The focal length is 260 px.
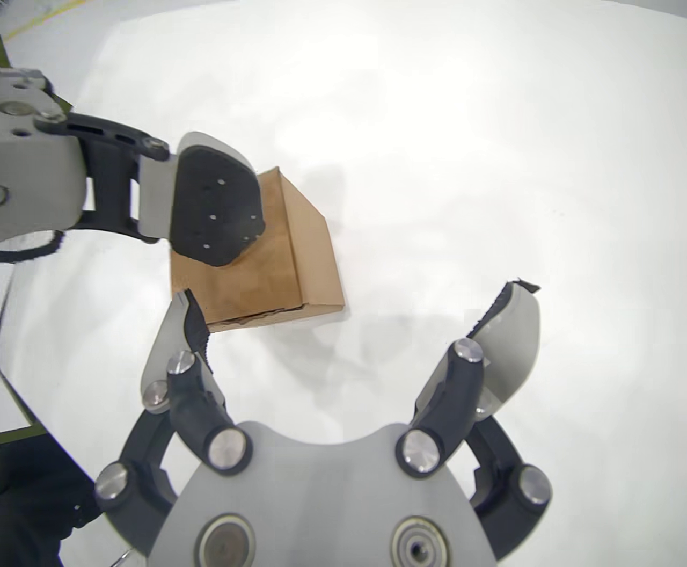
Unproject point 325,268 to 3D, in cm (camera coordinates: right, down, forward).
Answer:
(-0.5, -0.6, 18.9)

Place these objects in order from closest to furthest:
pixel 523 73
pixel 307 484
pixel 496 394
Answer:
pixel 307 484
pixel 496 394
pixel 523 73

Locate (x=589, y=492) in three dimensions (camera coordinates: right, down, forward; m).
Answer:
(0.168, 0.138, 0.147)

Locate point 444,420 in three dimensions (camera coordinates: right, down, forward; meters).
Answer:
(0.030, 0.038, 0.069)

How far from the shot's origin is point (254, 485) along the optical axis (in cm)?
5.6

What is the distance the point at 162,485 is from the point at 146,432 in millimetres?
16

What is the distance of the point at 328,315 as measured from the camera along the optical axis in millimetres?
216

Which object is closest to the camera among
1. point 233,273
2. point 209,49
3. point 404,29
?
point 233,273

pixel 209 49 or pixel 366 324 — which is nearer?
pixel 366 324

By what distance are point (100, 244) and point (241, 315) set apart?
0.945 ft

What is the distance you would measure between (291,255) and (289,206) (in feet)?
0.111

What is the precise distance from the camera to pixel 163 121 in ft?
1.002

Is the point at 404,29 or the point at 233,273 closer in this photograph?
the point at 233,273

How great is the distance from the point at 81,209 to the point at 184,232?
1.57 inches

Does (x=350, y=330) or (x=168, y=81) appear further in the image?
(x=168, y=81)

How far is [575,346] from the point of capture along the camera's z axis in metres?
0.161

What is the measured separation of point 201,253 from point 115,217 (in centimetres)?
4.0

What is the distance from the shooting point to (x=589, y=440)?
5.98 inches

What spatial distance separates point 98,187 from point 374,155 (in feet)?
0.617

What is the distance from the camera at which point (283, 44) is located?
0.859 ft

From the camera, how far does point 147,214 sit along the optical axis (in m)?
0.117

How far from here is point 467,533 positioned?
0.048m

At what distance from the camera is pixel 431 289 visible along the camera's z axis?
0.194m
